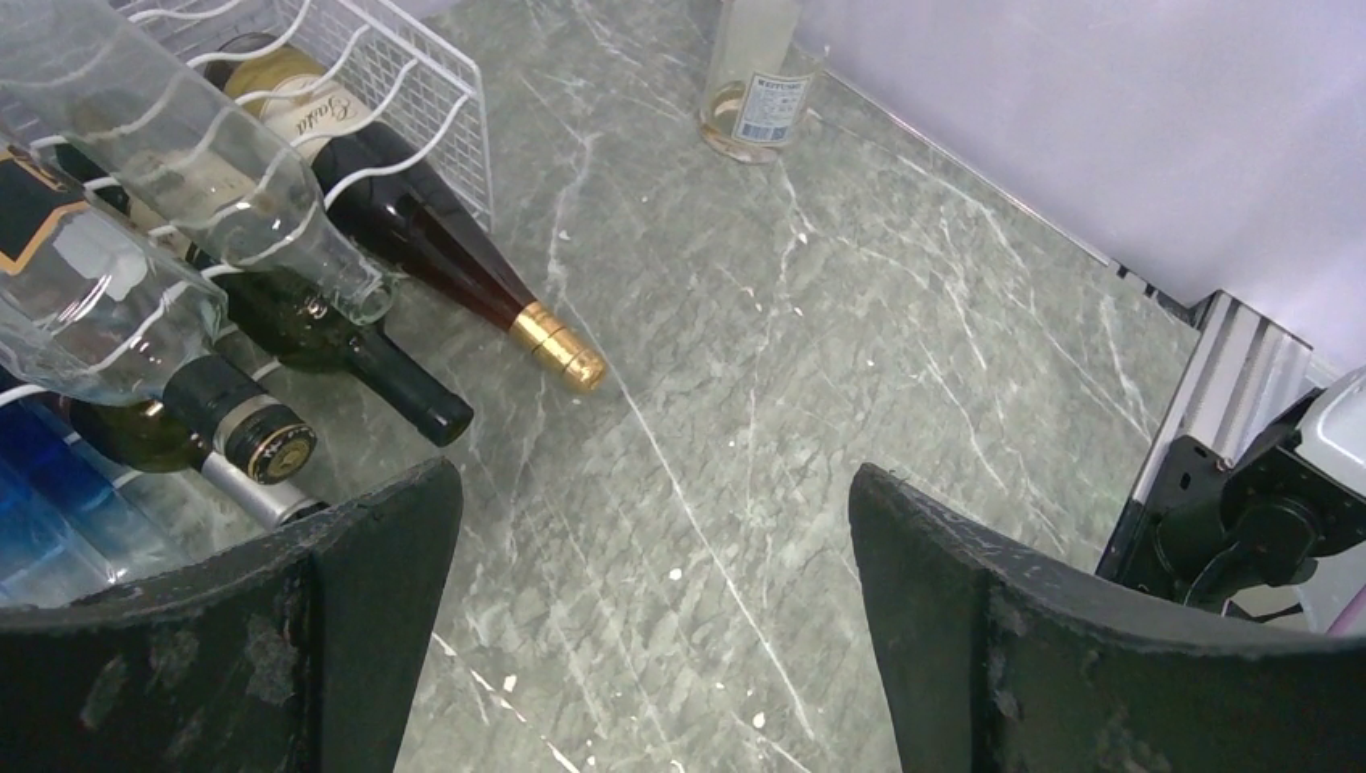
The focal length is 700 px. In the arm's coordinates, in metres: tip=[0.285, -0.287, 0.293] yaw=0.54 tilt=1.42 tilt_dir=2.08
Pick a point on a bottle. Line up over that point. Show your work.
Bottle: at (111, 313)
Where the gripper would land: (578, 670)
Gap right in the picture ≈ -0.195 m
Gap up in the picture ≈ 0.096 m
Picture right, in the arm's axes = (cos(yaw), sin(yaw)) = (cos(0.54), sin(0.54)) = (0.858, 0.514)
Picture up, in the arm's axes = (-sin(yaw), cos(yaw)) = (-0.514, 0.858)
Move = gap right · picture right + gap up · picture up = -0.195 · (0.858, 0.514) + 0.096 · (-0.514, 0.858) = (-0.217, -0.018) m
New position = tip + move = (0.285, -0.287) + (-0.217, -0.018) = (0.068, -0.305) m
Length of the move = √((-0.217)² + (-0.018)²) = 0.218 m
Lined up before the move (within 0.02 m)? 0.218 ≥ 0.02, so no
